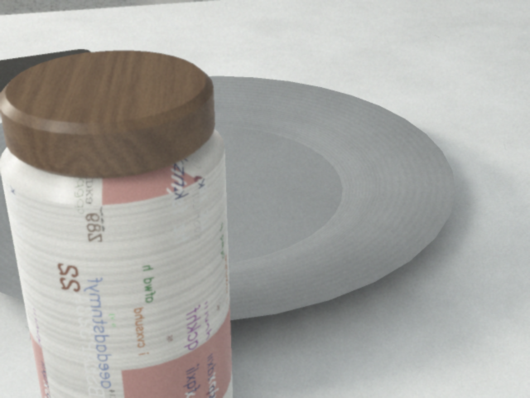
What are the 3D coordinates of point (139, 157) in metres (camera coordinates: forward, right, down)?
(0.202, -0.031, -0.010)

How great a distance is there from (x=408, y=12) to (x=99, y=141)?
20.90 inches

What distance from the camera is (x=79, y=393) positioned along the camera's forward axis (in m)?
0.236

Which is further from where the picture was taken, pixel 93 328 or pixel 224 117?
pixel 224 117

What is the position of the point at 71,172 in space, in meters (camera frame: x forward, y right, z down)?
(0.202, -0.047, -0.006)

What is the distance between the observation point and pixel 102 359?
227 mm

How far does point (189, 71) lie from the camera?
0.227m

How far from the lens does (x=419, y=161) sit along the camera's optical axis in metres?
0.416

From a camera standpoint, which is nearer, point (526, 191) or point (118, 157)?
point (118, 157)

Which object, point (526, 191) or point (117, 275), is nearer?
point (117, 275)

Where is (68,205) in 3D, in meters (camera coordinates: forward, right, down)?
(0.204, -0.049, 0.002)

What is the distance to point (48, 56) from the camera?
1.866 ft

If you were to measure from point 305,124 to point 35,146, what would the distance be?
278mm

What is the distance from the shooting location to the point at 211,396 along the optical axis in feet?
0.825

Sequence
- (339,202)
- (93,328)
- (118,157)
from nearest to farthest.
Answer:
(118,157) → (93,328) → (339,202)

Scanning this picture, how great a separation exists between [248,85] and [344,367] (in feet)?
0.809

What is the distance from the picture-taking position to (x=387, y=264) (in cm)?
33.3

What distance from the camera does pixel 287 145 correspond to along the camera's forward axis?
17.86 inches

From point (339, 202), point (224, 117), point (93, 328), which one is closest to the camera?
point (93, 328)

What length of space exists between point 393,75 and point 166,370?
1.210 feet

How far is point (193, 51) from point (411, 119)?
0.610 feet

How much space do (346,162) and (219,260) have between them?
0.207 meters

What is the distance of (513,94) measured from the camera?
526mm
